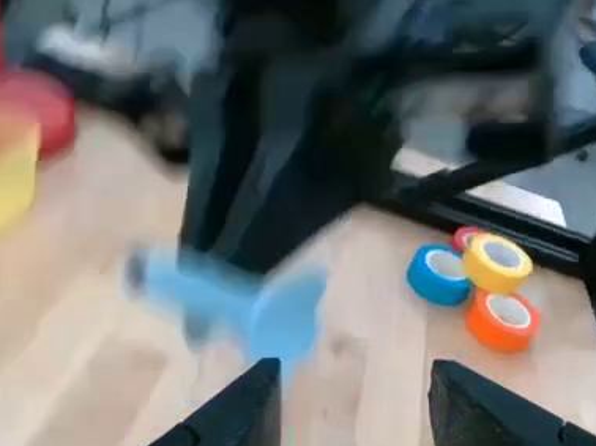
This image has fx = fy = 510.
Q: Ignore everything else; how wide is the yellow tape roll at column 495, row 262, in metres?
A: 0.057 metres.
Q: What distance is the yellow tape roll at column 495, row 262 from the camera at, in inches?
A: 19.1 inches.
